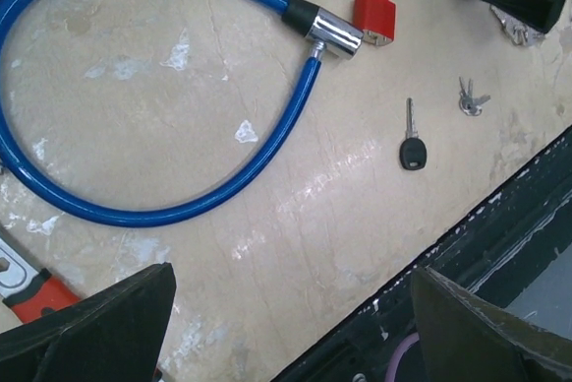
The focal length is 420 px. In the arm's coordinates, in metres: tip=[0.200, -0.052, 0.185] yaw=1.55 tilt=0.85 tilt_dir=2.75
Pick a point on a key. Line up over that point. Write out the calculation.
Key: at (413, 149)
Where the gripper would land: (207, 222)
Gap right in the picture ~ 0.180 m
Gap up in the picture ~ 0.061 m
Picture right, in the arm's axes = (cos(yaw), sin(yaw)) = (cos(1.55), sin(1.55)) = (0.021, 1.000)
Picture up, in the arm's axes = (-sin(yaw), cos(yaw)) = (-1.000, 0.021)
Move = gap right * picture right + gap up * picture up = 0.180 * (0.021, 1.000) + 0.061 * (-1.000, 0.021) = (-0.057, 0.181) m
Goal = tip + move = (0.200, -0.052) + (-0.057, 0.181) = (0.143, 0.129) m
Length of the move = sqrt((-0.057)**2 + 0.181**2) = 0.190 m
Already lined up (within 0.02 m)? 0.190 >= 0.02, so no
